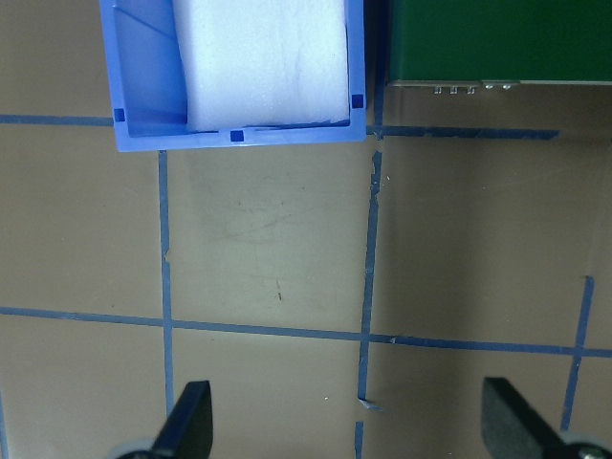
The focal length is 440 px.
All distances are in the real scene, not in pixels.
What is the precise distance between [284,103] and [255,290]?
0.21 meters

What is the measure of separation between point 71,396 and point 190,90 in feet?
1.40

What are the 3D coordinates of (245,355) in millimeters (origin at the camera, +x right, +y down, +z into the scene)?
(-77, 151, 541)

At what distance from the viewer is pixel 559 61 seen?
1.232 feet

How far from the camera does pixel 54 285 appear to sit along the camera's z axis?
1.792 feet

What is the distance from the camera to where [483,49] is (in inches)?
14.95

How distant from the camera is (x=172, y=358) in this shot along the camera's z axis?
551mm

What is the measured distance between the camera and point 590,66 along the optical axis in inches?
14.72

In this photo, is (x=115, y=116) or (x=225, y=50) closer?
(x=115, y=116)

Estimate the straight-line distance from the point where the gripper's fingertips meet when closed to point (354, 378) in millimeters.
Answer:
394

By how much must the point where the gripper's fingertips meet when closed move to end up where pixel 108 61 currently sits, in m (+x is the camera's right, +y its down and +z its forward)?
(-0.169, -0.190, 0.187)

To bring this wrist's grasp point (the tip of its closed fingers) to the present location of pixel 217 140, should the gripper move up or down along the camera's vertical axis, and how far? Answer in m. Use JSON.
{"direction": "up", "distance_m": 0.129}

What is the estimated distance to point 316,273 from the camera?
1.676 feet

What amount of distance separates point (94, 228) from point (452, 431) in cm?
49.4

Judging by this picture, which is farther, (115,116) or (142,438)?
(142,438)

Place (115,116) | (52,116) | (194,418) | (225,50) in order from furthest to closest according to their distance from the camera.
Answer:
(52,116) > (225,50) > (115,116) > (194,418)

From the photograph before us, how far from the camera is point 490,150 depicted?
1.524ft

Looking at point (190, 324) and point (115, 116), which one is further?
point (190, 324)

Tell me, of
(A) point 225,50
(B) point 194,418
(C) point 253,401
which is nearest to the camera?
(B) point 194,418

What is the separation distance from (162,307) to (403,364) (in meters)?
0.30

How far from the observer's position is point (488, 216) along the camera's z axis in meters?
0.48

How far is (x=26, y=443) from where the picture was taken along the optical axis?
23.61 inches

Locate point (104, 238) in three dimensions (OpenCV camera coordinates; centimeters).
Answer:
(-24.2, 0.9, 52.7)

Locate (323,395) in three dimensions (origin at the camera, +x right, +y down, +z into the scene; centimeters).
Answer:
(1.8, 20.1, 54.2)

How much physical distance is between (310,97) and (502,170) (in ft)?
0.71

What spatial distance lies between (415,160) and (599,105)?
188 millimetres

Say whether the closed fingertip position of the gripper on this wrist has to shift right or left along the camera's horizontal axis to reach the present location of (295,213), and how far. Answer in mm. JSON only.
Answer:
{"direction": "left", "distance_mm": 27}
